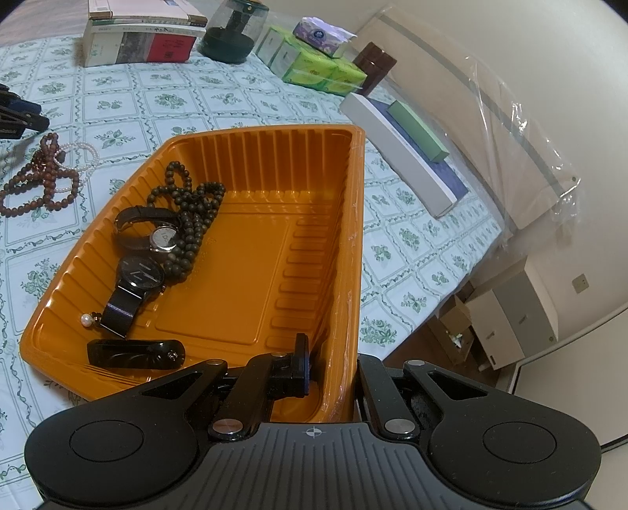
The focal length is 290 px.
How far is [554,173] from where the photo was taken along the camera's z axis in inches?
39.39

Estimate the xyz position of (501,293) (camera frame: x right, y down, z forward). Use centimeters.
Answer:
(85.8, 9.6, 114.9)

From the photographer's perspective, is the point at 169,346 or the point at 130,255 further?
the point at 130,255

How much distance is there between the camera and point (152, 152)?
28.5cm

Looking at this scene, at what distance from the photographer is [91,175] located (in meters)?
0.227

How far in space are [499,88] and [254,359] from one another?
1.664 meters

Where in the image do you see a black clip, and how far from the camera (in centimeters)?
[134,353], 15.9 centimeters

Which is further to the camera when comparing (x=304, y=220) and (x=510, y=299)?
(x=510, y=299)

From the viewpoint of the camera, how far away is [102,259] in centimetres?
18.5

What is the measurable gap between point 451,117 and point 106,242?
5.212 ft

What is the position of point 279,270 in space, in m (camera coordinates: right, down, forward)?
(-0.026, -0.001, 0.222)

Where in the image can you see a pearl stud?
(85, 321)

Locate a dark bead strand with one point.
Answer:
(188, 220)

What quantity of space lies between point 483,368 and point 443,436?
1.561 m

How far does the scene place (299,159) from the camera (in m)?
0.264

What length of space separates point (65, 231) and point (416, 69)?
1.743 m

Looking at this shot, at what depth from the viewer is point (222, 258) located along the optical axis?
0.758ft

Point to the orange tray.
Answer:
(243,275)

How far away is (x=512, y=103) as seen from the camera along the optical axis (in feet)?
3.408

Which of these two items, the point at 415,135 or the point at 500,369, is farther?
the point at 500,369

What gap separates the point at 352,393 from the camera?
0.308ft
